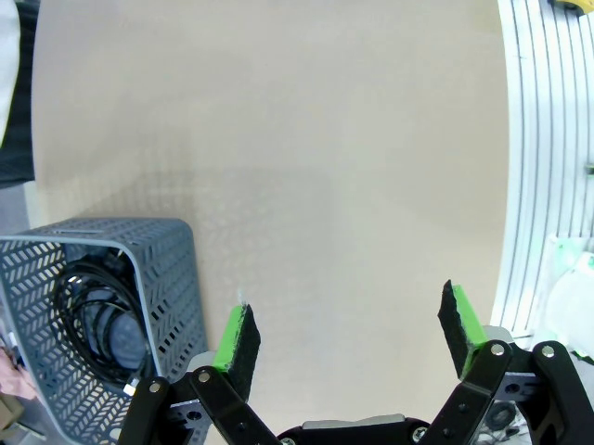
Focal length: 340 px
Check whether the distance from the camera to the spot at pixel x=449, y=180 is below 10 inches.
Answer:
No.
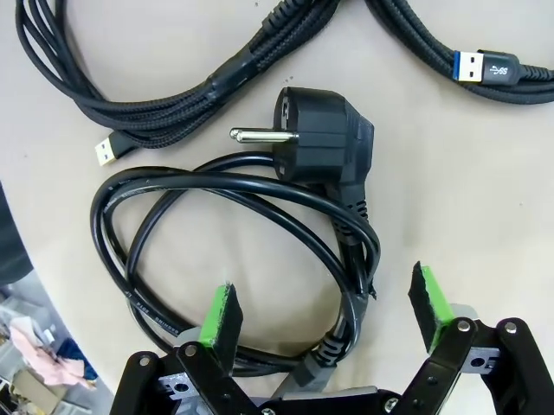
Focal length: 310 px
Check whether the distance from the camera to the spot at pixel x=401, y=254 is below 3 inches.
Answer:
No.
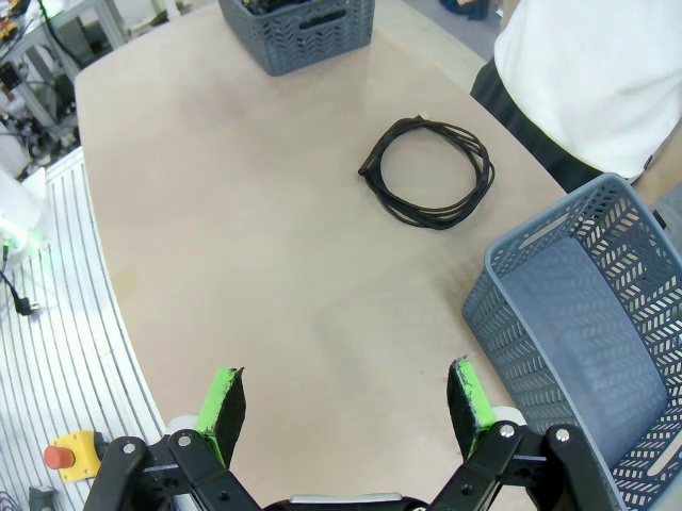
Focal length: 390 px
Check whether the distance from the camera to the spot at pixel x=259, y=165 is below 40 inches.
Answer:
Yes.
